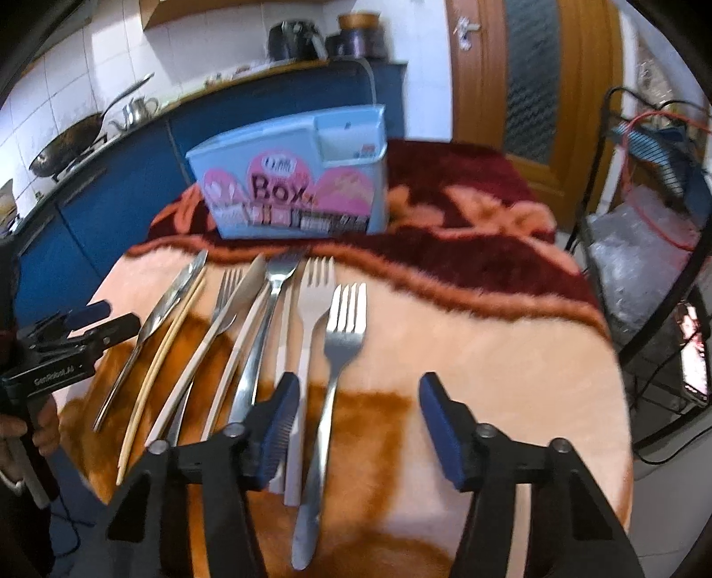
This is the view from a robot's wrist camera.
The estimated depth of the spot at (301,451) from the camera is 12.2 centimetres.
The estimated depth of the spot at (209,119) from the camera is 57.4 centimetres.
The estimated depth of the spot at (333,194) from the camera is 21.4 centimetres.
The estimated depth of the spot at (446,369) from the camera is 14.6 centimetres.
